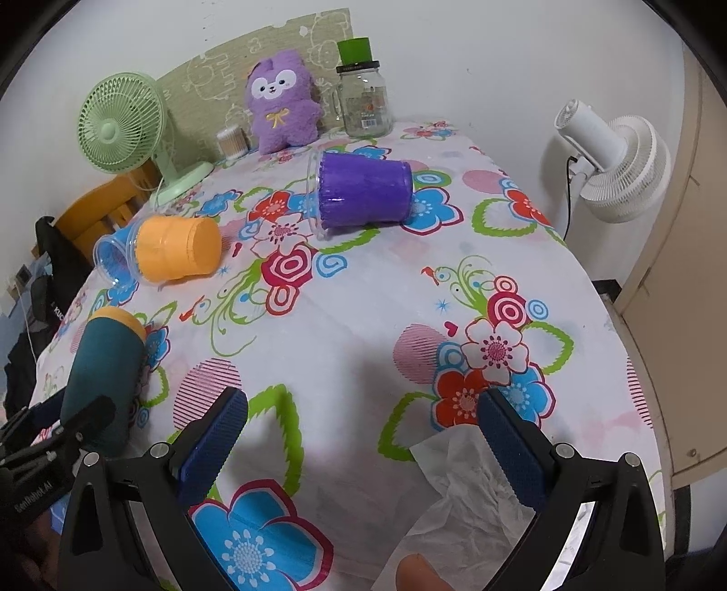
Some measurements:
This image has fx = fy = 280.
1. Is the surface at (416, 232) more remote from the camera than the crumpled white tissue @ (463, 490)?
Yes
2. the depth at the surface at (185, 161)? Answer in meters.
0.532 meters
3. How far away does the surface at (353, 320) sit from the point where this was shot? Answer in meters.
0.175 meters
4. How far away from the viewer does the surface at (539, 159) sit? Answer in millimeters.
536 millimeters
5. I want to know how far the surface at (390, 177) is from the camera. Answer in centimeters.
19.5 centimeters
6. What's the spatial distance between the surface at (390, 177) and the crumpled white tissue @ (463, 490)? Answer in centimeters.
20.6 centimeters
